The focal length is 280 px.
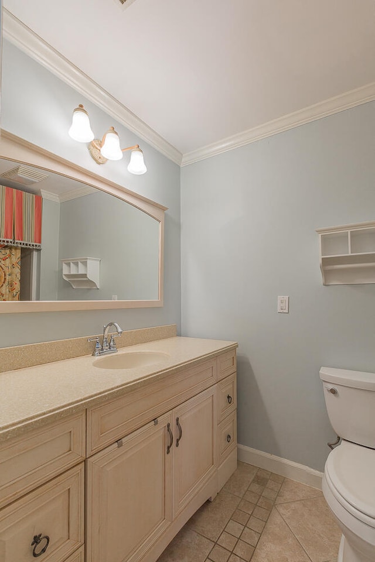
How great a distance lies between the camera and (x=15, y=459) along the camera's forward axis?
73 centimetres

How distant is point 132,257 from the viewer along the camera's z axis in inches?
75.2

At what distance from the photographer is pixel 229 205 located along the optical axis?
217 cm

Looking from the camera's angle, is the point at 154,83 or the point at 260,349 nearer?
the point at 154,83

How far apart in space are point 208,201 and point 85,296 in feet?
4.12

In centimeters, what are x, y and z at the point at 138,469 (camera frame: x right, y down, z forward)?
(-19, 75, 111)

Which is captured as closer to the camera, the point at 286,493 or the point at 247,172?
the point at 286,493

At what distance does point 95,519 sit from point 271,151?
87.3 inches

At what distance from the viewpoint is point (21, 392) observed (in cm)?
93

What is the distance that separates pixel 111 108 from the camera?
69.3 inches

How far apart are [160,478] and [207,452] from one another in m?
0.43

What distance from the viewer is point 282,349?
1.90 metres

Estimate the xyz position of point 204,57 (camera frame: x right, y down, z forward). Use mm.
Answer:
(87, -1170, 1464)

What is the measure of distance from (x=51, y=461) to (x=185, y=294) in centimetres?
165

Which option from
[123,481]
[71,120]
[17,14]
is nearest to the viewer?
[123,481]

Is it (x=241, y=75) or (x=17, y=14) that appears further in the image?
(x=241, y=75)

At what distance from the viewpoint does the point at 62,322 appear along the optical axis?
146cm

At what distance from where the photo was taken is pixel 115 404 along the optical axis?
1.02 metres

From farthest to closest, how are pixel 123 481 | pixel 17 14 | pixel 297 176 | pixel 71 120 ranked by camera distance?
pixel 297 176
pixel 71 120
pixel 17 14
pixel 123 481

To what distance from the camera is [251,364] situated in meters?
2.02

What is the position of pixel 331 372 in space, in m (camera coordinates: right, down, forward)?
(0.83, 0.52, 1.61)

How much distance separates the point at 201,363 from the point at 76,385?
698 millimetres

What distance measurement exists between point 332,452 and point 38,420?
1301 millimetres
